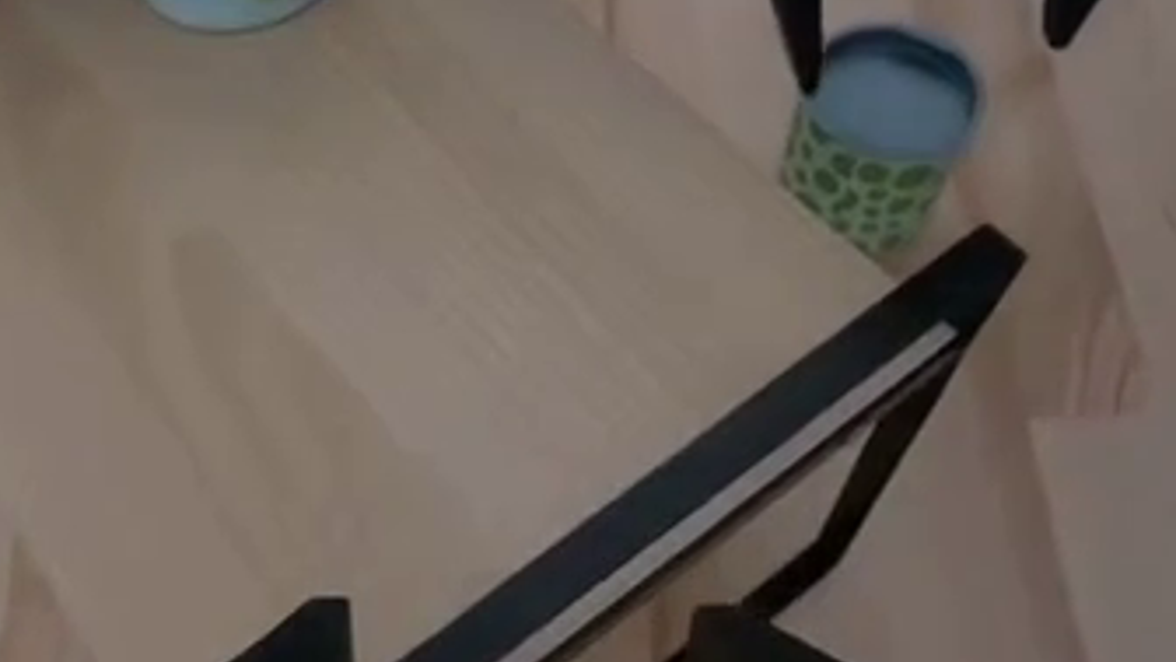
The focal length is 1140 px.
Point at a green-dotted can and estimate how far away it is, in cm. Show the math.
Position in the image: (890, 113)
Opposite edges: (809, 99), (950, 169)
Size in the image = √((950 − 809)² + (169 − 99)²) = 157 px
Real size ≈ 5.5 cm
Distance = focal length × real size ÷ size in the image = 1140 × 5.5 ÷ 157 = 39.9 cm
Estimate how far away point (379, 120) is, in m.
0.300
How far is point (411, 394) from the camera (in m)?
0.262
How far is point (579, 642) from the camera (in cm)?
22.2
